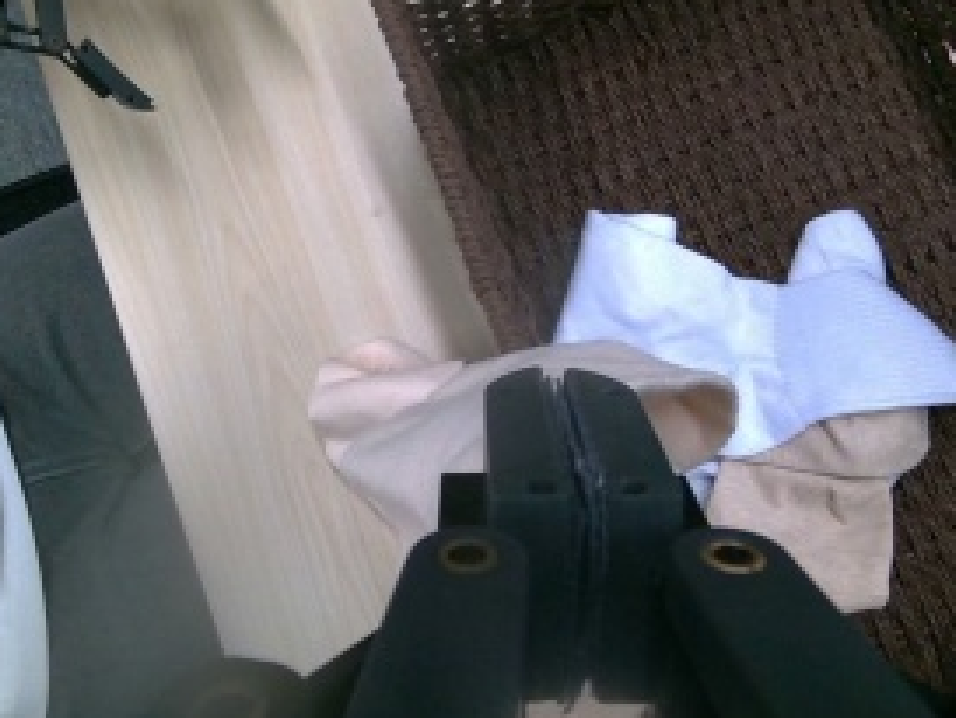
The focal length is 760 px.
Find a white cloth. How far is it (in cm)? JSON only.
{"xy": [824, 344], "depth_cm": 34.5}
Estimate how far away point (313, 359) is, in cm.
39.5
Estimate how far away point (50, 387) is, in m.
0.479
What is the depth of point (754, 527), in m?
0.342
